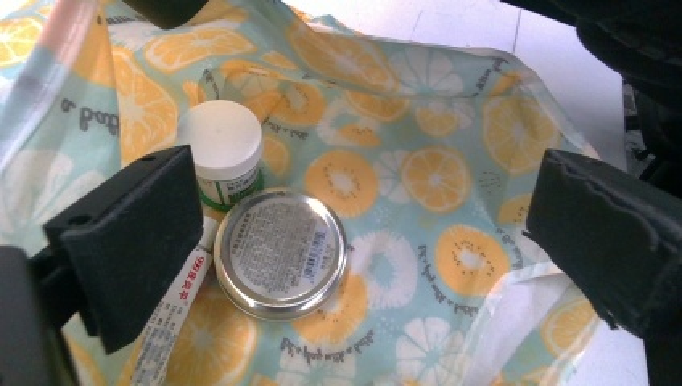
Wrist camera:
**Question:** Seen in the photo, is the round tin at (x=282, y=251) positioned left or right of the tube? Answer in JSON.
**Answer:** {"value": "right"}

**Question:** With respect to the white-capped jar at (x=219, y=153), what is the relative position of the round tin at (x=282, y=251) along the camera's left/right, up/down and forward/back axes? Report lengths in m. Count left and down and forward as positive. Answer in JSON.
**Answer:** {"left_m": -0.030, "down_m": 0.050, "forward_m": 0.009}

**Question:** On screen, is the tube positioned down or up compared with the round tin at (x=282, y=251)? Answer in JSON.
**Answer:** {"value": "down"}

**Question:** Is the round tin at (x=282, y=251) less than 0.045 m wide from edge to edge? Answer in JSON.
**Answer:** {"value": false}

